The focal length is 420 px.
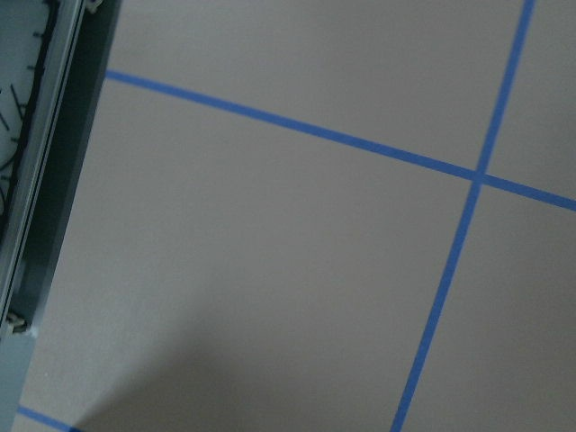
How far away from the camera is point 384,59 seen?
41.6 cm

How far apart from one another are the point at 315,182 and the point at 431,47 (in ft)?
0.572

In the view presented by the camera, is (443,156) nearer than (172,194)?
Yes

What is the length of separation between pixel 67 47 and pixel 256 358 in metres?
0.389

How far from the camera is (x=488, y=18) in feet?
1.326

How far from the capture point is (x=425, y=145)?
0.415m

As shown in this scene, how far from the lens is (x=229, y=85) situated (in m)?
0.434

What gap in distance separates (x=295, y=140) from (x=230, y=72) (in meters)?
0.098

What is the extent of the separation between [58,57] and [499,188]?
47.8cm

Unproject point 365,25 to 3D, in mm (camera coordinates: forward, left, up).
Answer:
(417, -78, 192)

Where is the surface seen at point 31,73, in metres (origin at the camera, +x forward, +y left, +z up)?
(0.445, 0.274, 0.155)

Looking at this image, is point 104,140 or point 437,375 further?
point 104,140

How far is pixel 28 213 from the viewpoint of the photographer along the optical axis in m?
0.469

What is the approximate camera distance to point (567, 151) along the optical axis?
401 mm

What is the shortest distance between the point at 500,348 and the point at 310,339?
18.9cm

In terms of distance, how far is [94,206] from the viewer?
455 mm

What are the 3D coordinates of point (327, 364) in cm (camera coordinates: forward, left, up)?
(43.4, -4.1, -15.3)

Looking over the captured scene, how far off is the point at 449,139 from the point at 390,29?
125 mm

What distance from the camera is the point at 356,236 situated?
0.426m

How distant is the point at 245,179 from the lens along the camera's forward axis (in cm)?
43.6
